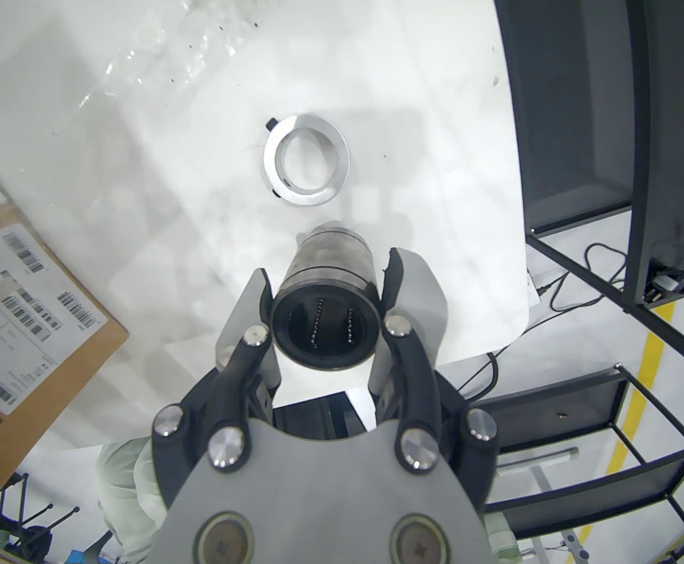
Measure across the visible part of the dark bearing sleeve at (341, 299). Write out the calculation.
Real span ≈ 4.1 cm
Edge pixels: (274, 299), (379, 299)
Span in the image = 379 − 274 = 105 px
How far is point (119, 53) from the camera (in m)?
0.13
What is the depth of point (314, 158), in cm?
15.7
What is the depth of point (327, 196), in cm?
15.4
